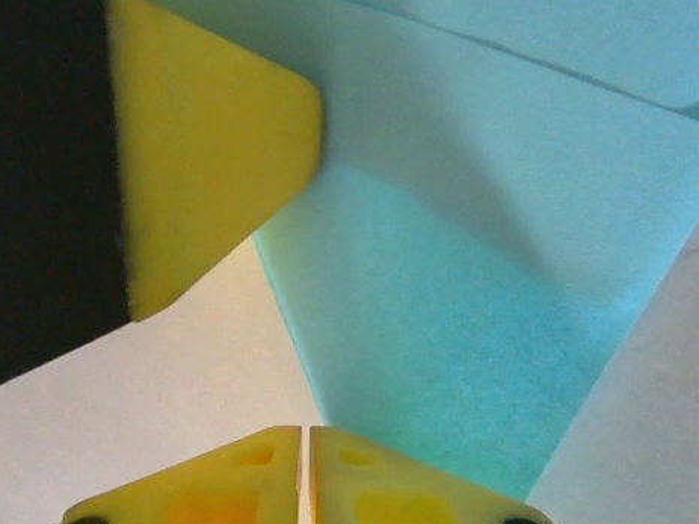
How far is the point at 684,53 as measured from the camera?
66 mm

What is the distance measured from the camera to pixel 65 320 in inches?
2.40

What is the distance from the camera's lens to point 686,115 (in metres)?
0.068

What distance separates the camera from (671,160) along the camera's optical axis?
70 mm

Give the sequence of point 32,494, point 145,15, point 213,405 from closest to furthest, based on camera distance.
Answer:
1. point 145,15
2. point 213,405
3. point 32,494

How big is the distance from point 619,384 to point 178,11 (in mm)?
88

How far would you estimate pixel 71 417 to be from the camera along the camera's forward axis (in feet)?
0.537

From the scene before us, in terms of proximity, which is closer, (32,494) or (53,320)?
(53,320)

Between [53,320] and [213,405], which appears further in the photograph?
[213,405]

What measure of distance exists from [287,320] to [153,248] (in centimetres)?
4.8

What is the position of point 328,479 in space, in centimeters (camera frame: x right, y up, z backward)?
(-0.3, -2.7, -7.3)

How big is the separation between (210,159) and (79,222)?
0.017 meters

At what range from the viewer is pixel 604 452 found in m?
0.086

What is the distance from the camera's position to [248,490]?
0.071m

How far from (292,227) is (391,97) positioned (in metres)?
0.029

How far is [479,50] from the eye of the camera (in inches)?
2.99

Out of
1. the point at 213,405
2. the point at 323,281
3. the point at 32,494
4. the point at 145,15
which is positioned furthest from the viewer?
the point at 32,494

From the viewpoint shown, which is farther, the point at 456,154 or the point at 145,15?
the point at 456,154

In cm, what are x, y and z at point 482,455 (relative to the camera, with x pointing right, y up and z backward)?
(2.1, -3.1, -9.7)

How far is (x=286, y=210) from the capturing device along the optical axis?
3.96 inches

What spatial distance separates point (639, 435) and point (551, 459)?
0.044 ft

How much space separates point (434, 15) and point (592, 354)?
5.0cm

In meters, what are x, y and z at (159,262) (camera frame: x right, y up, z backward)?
(-0.021, 0.000, -0.065)
